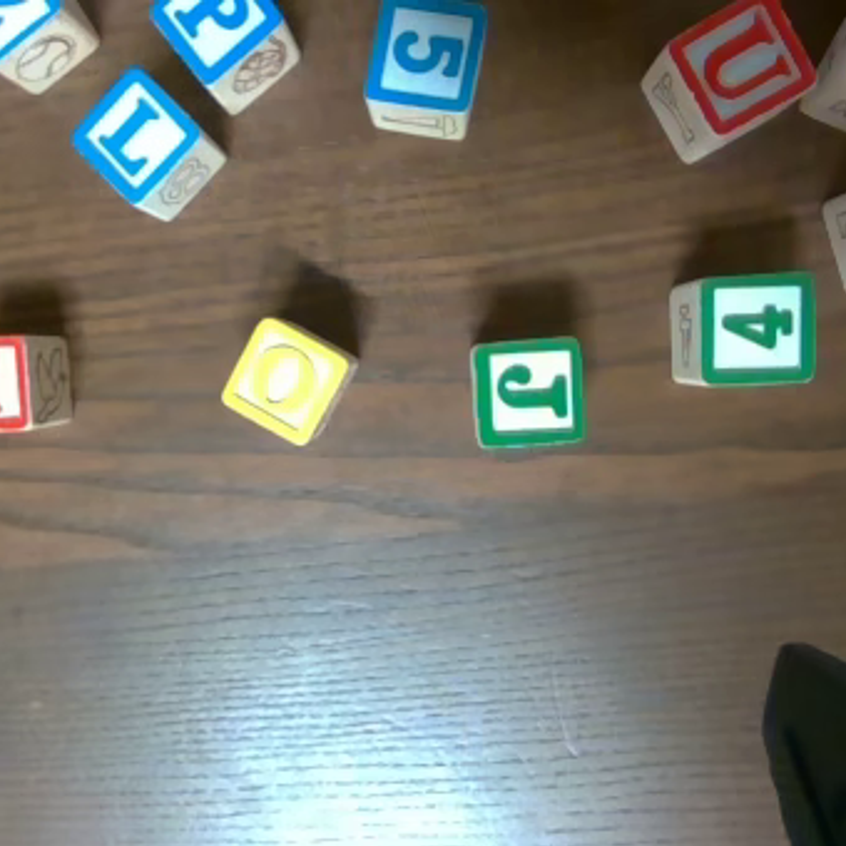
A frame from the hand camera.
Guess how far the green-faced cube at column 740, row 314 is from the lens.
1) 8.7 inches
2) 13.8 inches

1

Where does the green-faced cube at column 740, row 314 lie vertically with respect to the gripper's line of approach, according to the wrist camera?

up by 0.4 inches

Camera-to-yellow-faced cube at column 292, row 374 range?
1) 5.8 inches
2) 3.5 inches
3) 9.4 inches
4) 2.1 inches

3

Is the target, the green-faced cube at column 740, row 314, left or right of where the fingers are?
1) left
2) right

2

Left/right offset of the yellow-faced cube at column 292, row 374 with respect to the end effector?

left by 0.5 inches

